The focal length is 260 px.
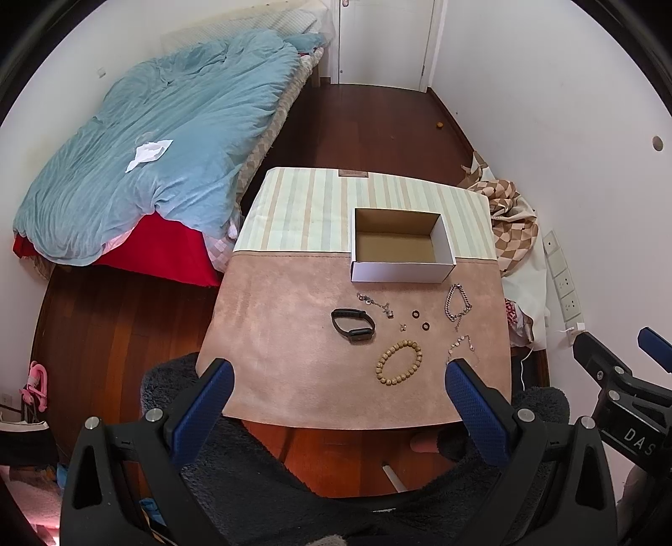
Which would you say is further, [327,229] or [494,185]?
[494,185]

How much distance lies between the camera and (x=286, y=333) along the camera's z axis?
0.43 m

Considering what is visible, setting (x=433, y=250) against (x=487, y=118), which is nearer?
(x=433, y=250)

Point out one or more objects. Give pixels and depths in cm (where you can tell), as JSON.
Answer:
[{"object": "empty white cardboard box", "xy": [401, 248], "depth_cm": 50.5}, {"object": "small charm chain", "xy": [371, 301]}, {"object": "thin silver chain", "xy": [462, 347]}, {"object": "wooden bead bracelet", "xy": [399, 363]}, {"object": "black wristband", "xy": [352, 326], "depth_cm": 43.4}, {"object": "blue duvet", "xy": [160, 160], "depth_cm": 41.7}]

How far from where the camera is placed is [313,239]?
0.51 metres

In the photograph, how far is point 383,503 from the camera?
1.050ft

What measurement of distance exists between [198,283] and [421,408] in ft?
2.37

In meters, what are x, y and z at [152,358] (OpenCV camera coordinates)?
(-0.738, 0.292, 0.801)

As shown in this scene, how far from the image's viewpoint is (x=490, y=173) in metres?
0.98

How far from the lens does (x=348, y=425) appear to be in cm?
35.9

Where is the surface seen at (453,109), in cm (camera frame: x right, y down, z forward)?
(88.9, -134.6, 149.1)

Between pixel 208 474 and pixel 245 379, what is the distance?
0.578 feet

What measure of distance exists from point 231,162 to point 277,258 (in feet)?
0.88

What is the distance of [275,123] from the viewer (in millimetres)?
765

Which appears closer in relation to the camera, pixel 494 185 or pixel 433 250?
pixel 433 250

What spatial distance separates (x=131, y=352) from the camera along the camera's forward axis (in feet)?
2.63

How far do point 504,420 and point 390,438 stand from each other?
2.603 ft

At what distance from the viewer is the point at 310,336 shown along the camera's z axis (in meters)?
0.42
